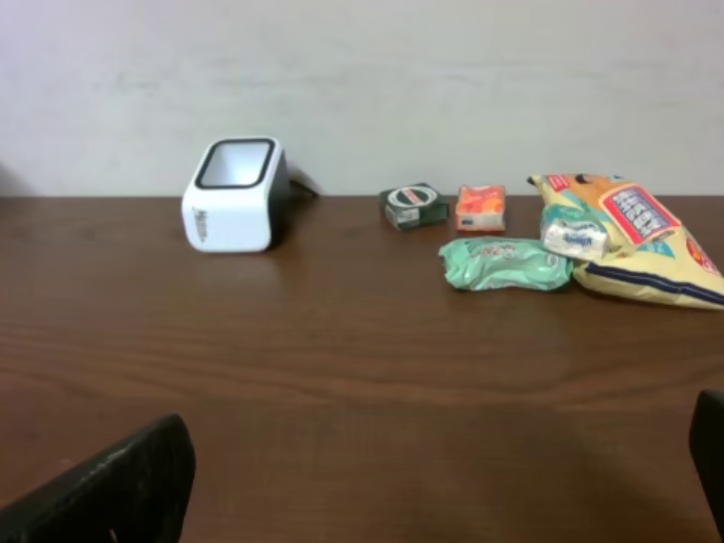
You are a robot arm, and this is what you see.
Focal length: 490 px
[request] I'm wondering whether the small dark green box at pixel x=414, y=205 is less wide than 10 cm.
[reply] Yes.
[request] teleop here, will the teal packet at pixel x=490, y=263 fit between the pads at 7 cm open?
[reply] Yes.
[request] The length of the teal packet at pixel x=490, y=263 is what?
[reply] 11 cm.
[request] Depth check: which is nearer the camera, the small dark green box at pixel x=414, y=205 or the yellow snack bag?
[reply] The yellow snack bag.
